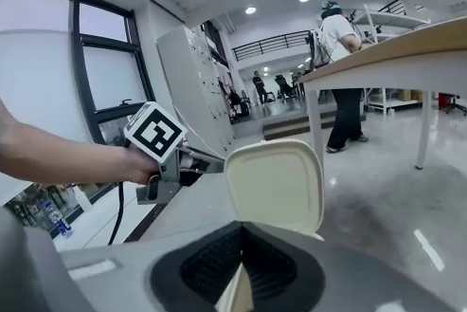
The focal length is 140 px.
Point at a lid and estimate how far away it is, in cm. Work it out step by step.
Position in the image: (275, 184)
Endpoints: (228, 187), (322, 187)
Span in pixels = 322 - 228 = 94 px
Physical span ~ 19.1 cm
Depth = focal length * physical span / span in pixels = 140 * 19.1 / 94 = 28.4 cm
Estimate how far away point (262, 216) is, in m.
0.307
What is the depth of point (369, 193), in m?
0.731
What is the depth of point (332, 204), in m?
0.787
